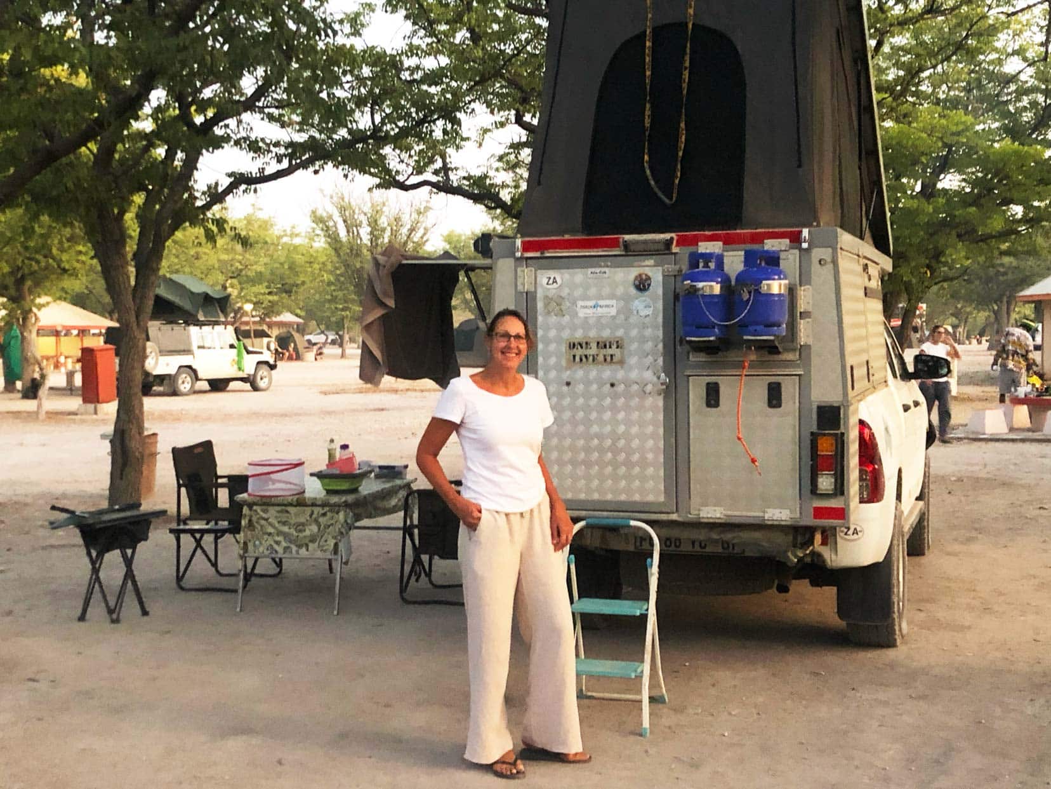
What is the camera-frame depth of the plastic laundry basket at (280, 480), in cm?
843.0
